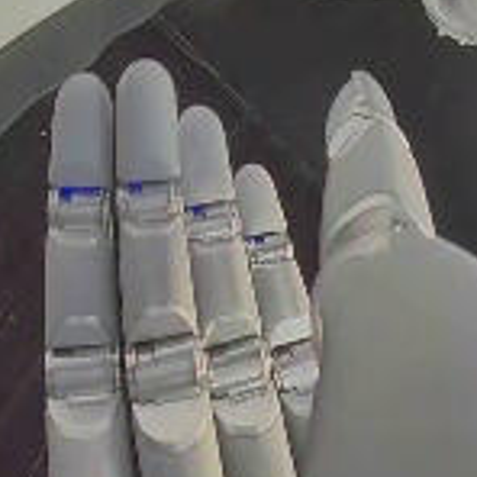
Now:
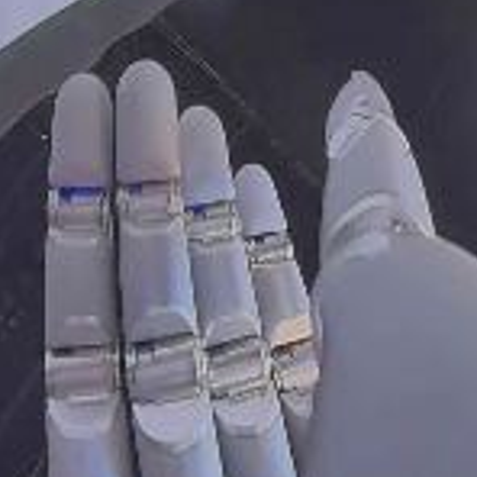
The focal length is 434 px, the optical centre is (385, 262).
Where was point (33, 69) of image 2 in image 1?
[32, 68]
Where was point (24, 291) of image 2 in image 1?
[23, 289]
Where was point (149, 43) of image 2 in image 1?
[149, 41]
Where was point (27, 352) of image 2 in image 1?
[26, 350]
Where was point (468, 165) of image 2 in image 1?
[467, 163]
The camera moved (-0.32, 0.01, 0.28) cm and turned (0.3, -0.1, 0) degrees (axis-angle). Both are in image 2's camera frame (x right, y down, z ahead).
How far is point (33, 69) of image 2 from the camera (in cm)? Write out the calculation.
In image 1: (32, 68)
Lens distortion: too large to triangulate
Depth by eye ~ 23.5 cm
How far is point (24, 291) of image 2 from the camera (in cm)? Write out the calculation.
In image 1: (23, 289)
Lens distortion: too large to triangulate
Depth by eye ~ 59.4 cm
